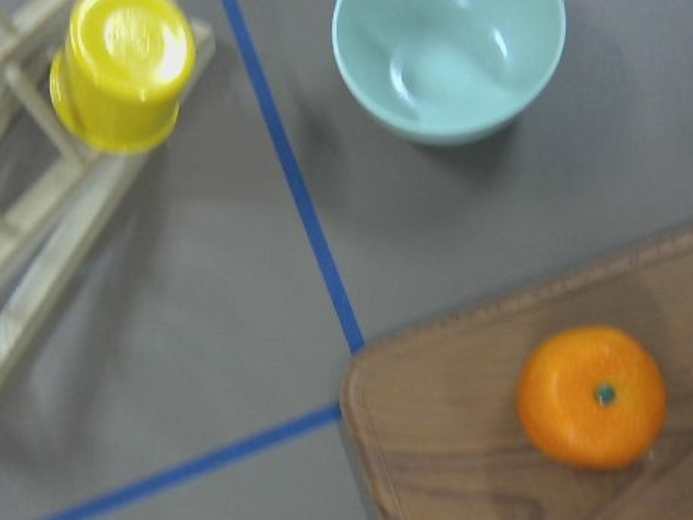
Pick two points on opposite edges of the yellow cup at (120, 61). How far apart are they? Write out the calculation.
Physical size ≈ 6.7 cm
Endpoints: (63, 42), (186, 84)
Size in the image = √((186 − 63)² + (84 − 42)²) = 130 px
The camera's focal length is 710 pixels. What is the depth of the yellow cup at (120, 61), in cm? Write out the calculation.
Distance = focal length × physical size / size in the image = 710 × 6.7 / 130 = 36.6 cm
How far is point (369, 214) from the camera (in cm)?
44.9
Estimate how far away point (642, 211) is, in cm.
42.8
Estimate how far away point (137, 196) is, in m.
0.47
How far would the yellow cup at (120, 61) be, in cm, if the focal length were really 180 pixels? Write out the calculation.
Distance = focal length × physical size / size in the image = 180 × 6.7 / 130 = 9.3 cm
